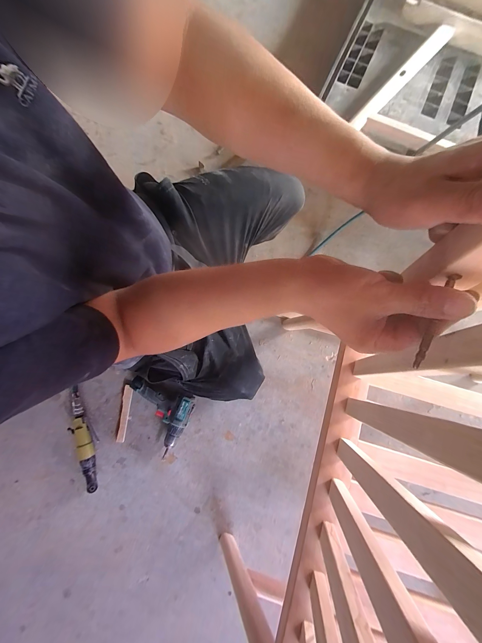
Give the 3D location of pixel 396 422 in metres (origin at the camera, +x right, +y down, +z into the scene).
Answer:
(0.151, 0.098, 0.234)

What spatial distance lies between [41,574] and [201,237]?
0.987 metres

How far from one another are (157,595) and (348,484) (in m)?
0.705

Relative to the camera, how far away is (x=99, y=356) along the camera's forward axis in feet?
0.872

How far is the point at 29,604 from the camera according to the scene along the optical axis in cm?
63.1

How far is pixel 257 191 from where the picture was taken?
1.647ft

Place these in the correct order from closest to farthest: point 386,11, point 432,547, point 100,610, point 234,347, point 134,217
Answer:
point 432,547, point 134,217, point 234,347, point 100,610, point 386,11

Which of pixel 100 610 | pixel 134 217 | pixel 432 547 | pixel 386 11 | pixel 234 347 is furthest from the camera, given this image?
pixel 386 11

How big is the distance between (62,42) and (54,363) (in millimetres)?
275

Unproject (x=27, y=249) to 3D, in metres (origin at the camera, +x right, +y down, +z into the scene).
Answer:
(-0.179, -0.060, 0.202)

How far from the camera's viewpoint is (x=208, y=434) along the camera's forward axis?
0.744 meters

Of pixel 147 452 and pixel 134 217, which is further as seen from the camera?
pixel 147 452

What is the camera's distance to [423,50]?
78.6 centimetres

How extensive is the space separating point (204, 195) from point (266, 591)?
35.06 inches

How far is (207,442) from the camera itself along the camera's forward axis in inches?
29.15

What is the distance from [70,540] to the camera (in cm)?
66.1

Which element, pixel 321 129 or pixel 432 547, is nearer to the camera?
pixel 432 547

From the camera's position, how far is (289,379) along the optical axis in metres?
0.788

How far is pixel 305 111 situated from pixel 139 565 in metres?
1.056

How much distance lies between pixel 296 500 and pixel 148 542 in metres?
0.442

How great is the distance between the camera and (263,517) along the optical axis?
27.68 inches

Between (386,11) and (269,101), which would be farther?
(386,11)

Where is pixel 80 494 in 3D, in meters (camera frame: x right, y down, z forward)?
(-0.458, 0.492, 0.685)
